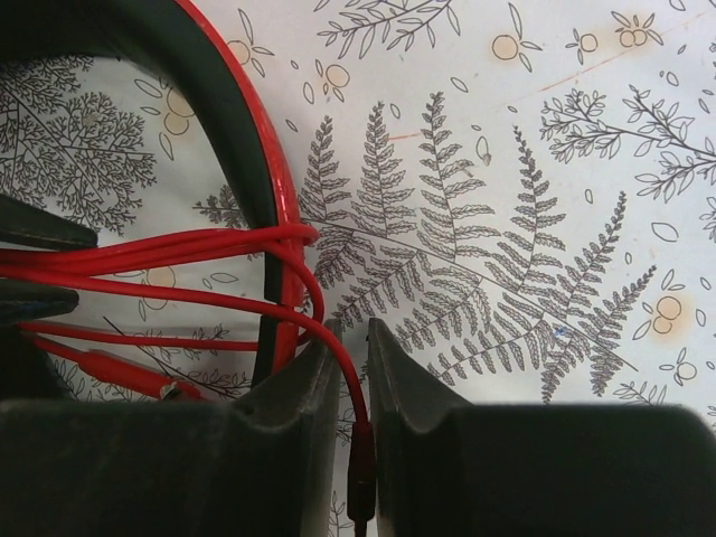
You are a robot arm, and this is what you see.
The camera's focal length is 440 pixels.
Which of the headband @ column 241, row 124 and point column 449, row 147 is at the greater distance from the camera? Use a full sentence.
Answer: In this photo, of the headband @ column 241, row 124 and point column 449, row 147, the more distant one is point column 449, row 147.
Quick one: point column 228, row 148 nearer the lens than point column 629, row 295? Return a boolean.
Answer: True
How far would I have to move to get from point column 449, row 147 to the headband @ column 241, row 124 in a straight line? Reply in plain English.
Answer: Straight-line distance, point column 449, row 147 to the headband @ column 241, row 124: 69 millimeters.
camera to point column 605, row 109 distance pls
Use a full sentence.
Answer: The estimated depth of point column 605, row 109 from the camera is 146 millimeters.
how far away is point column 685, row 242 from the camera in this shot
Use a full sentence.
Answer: From the viewpoint of this photo, point column 685, row 242 is 151 millimeters away.
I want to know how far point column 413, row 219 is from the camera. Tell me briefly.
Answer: Point column 413, row 219 sits 150 millimeters from the camera.
